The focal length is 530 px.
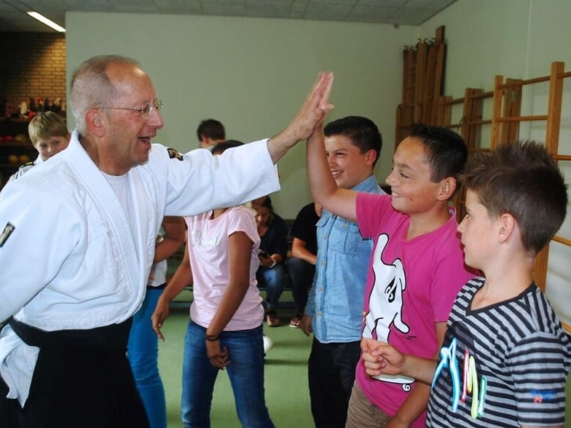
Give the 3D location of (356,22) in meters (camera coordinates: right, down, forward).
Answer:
(1.11, -3.00, 8.30)

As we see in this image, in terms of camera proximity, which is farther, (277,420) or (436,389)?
(277,420)

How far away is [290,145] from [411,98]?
6.77 meters

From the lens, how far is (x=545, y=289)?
4.76 metres

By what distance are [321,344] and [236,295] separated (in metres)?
0.40

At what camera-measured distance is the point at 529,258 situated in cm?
124

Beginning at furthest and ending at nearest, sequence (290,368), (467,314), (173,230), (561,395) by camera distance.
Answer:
(290,368) > (173,230) > (467,314) > (561,395)

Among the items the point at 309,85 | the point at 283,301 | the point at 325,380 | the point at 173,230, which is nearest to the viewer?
the point at 325,380

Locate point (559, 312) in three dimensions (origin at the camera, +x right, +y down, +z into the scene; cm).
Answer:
(242, 87, 463)

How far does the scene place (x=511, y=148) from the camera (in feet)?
4.21

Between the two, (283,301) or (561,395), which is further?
(283,301)

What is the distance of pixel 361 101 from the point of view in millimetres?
8492

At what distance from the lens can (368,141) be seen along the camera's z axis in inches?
87.2

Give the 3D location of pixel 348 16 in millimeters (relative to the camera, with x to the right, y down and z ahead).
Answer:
(947, -2967, 7970)

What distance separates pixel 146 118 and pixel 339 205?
751 mm

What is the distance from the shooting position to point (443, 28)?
23.6 ft

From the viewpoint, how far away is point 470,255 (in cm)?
128

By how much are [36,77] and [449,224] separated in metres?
10.5

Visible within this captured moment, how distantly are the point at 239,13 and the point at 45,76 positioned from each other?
14.9 feet

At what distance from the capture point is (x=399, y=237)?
66.6 inches

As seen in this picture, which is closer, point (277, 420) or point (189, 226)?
point (189, 226)

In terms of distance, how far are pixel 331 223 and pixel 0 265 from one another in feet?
4.09

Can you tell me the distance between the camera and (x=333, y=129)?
2.28 m
